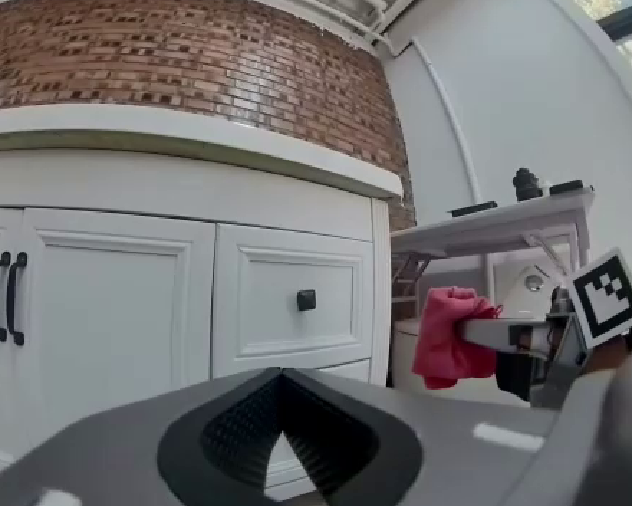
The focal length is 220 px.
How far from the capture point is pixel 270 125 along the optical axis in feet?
3.041

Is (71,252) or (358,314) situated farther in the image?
(358,314)

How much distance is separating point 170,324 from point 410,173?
1641 mm

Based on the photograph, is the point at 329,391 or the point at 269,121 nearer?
the point at 329,391

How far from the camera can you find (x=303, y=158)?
336 millimetres

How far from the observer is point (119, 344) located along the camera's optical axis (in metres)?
0.197

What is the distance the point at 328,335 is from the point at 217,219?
26.7cm

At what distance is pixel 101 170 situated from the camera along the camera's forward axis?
0.673 feet

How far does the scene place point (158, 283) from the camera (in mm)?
237

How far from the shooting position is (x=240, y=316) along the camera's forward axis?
0.290 meters

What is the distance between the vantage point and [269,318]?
316 millimetres

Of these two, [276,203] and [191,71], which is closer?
[276,203]

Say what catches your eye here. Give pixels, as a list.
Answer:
- brick wall (144,52)

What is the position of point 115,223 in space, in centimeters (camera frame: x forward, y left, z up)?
(21.2, 26.2, 4.3)

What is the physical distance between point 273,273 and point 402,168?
143.9 centimetres

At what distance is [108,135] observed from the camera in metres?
0.190

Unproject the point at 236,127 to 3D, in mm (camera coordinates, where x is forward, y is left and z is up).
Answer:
(281, 111, 189)

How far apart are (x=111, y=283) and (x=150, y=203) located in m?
0.123
